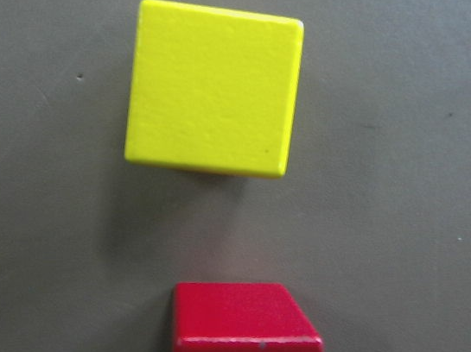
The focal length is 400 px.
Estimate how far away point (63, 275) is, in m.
0.171
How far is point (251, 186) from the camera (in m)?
0.173
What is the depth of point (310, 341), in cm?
13.0
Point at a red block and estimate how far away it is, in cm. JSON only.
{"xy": [245, 330], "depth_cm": 13.3}
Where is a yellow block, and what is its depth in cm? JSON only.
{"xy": [213, 88], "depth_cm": 11.8}
